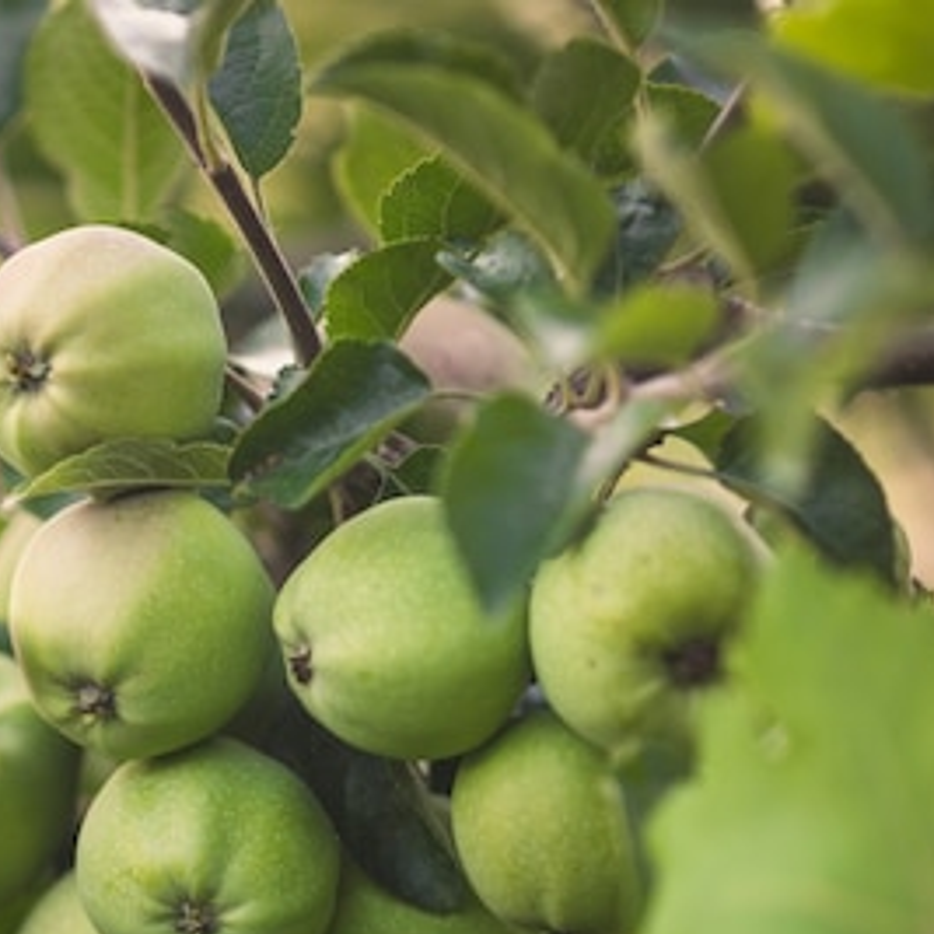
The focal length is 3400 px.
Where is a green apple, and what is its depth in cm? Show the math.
Position in the image: (141, 620)
Edges: (138, 491), (145, 753)
Apparent span = sqrt((145 - 138)^2 + (753 - 491)^2) = 262 px
True span ≈ 5.0 cm
Distance from the camera = focal length * true span / apparent span = 3400 * 5.0 / 262 = 64.9 cm
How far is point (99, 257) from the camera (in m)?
0.650
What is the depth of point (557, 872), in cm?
62.1
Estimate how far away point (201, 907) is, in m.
0.639
